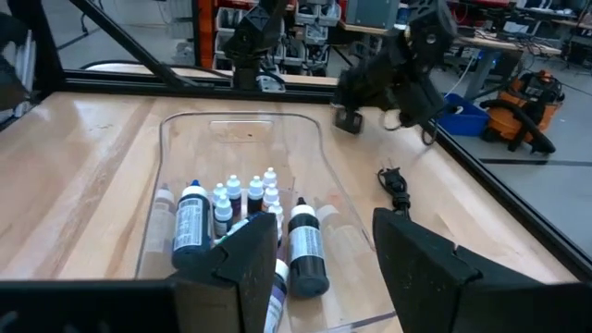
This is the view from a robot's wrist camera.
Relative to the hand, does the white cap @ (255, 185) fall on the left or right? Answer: Left, I think.
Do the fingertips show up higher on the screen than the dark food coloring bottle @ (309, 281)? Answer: Yes.
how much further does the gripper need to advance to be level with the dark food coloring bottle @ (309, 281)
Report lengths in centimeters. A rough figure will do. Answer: 10 cm from the fingertips.
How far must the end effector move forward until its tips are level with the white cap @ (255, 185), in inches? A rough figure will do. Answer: 8 in forward.
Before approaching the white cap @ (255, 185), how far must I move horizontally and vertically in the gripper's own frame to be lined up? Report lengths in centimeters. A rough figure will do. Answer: The gripper should go 6 cm left and 8 cm down.
